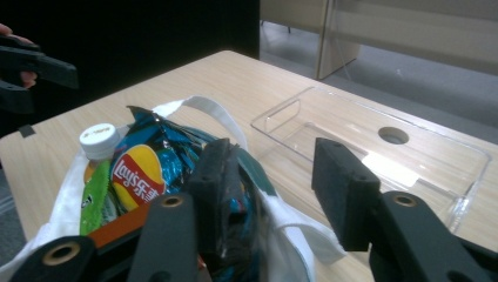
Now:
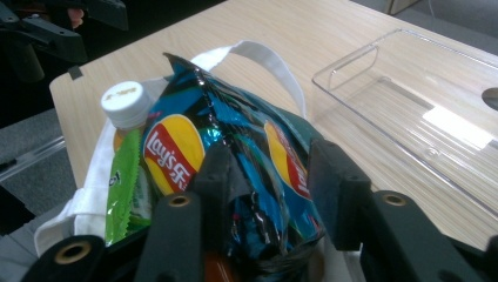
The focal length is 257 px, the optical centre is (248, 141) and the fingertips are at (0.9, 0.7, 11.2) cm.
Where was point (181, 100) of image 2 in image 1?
[143, 135]
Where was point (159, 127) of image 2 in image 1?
[125, 156]
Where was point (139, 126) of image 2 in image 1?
[108, 158]
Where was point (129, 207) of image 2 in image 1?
[100, 223]
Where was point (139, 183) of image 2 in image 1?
[107, 204]
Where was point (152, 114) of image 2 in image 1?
[119, 149]
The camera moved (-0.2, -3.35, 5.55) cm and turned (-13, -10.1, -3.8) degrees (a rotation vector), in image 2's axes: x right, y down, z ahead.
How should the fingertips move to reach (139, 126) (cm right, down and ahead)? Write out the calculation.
In image 1: (108, 158)
Lens distortion: small
Corrected for the turn = (108, 158) rotated by (13, 10.1, 3.8) degrees = (162, 93)
Disparity in y = 93 - 126 = -33 px
Pixels from centre = 93 - 141 = -48 px
Depth = (focal length * move down - pixels from centre * move ahead) / disparity = (257 * (-3.35) - (-48) * 5.55) / (-33) = (-860.95 - (-266.4)) / (-33) = -594.55 / (-33) = 18.0 cm
Right of the camera = (x - centre x) * depth / focal length = (139 - 248) * 18.0 / 257 = -7.6 cm
Down from the camera = (y - centre y) * depth / focal length = (126 - 141) * 18.0 / 257 = -1.1 cm
Offset = (right, down, depth) - fingertips = (-7.6, -1.1, 18.0) - (0.9, 0.7, 11.2) = (-8.5, -1.8, 6.8) cm
Would the fingertips close on that exact spot? no
